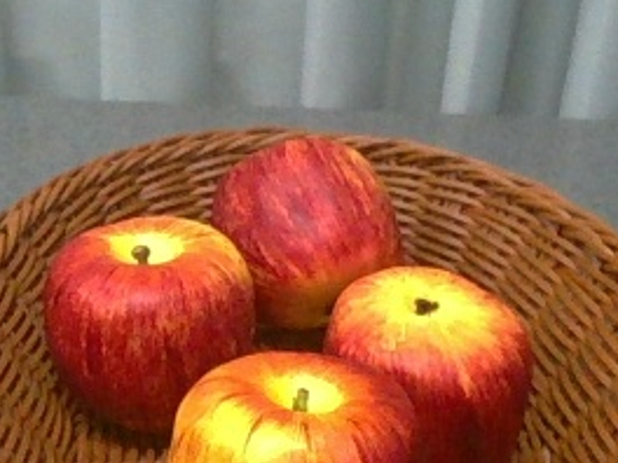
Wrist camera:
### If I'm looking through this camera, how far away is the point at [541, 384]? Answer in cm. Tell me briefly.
Approximately 34.5 centimetres.

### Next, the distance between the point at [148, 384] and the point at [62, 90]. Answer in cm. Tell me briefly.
The distance is about 44.9 centimetres.

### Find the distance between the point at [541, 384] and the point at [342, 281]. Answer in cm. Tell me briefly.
approx 8.1 centimetres

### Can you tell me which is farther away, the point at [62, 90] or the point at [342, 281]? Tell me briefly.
I think the point at [62, 90].

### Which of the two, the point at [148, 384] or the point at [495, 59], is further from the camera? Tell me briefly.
It's the point at [495, 59].

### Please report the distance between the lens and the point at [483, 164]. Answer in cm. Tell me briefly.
Somewhere near 40.6 centimetres.

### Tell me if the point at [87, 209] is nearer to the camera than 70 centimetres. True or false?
true

